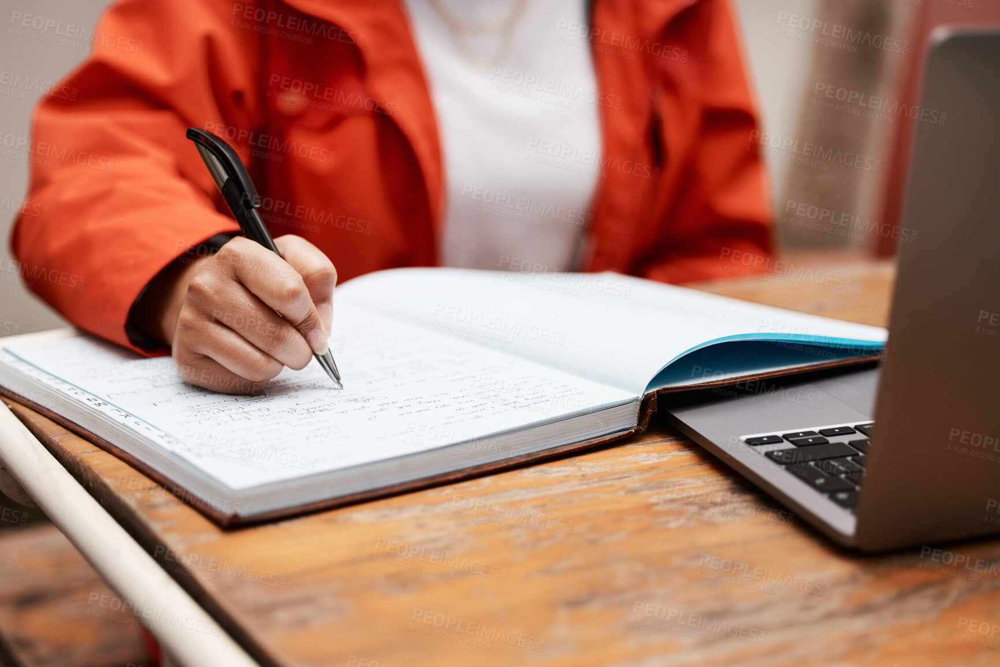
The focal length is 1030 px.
distance the black pen @ (243, 205) and the pen clip @ (224, 165)
Use meters.

Straight line: 0.018 metres.

The black pen @ (243, 205) vs the spot at pixel (115, 89), which is nearer the lens?

The black pen @ (243, 205) is in front.

Depth reading at the pen clip? Use meters.

0.420 metres.

Estimate depth: the spot at pixel (171, 53). Use meters.

0.604 metres or so.

For this image, determine the depth of the spot at pixel (199, 293). Use meters.

The depth is 0.406 metres.

What distance is the spot at pixel (918, 226) from the camera at? Use meters.

I'd estimate 0.287 metres.

